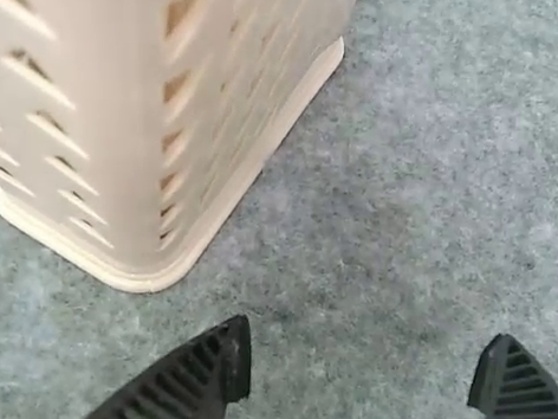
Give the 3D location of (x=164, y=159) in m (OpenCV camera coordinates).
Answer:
(-0.021, -0.009, 0.101)

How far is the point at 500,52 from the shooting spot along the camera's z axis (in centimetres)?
22.1

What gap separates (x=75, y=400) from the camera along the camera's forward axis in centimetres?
13.8

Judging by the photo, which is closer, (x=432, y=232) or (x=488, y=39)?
(x=432, y=232)

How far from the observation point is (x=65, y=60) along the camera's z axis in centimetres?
7.6

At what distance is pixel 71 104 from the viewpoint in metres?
0.09

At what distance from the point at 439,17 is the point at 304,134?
8.6cm

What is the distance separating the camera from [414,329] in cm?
16.4

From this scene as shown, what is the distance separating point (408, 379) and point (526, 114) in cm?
11.5

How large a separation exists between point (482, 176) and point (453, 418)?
0.276 feet

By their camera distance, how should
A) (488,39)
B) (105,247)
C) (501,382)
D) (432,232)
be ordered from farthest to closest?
(488,39), (432,232), (105,247), (501,382)

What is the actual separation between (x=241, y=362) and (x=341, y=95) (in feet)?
0.38

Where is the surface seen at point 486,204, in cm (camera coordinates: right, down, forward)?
(7.2, -0.2, 18.8)

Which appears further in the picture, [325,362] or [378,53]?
[378,53]

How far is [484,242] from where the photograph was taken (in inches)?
7.13

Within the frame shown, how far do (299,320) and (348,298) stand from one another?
1.7 cm

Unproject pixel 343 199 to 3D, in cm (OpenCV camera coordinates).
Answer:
(2.1, -0.3, 17.8)

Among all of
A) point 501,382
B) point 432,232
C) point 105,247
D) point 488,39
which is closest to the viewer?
point 501,382

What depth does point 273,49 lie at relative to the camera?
123 millimetres

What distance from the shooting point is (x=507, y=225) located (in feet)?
0.61

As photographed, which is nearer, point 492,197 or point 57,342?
point 57,342

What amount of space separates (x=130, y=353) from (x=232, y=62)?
87mm

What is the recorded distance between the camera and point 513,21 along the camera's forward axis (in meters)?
0.23
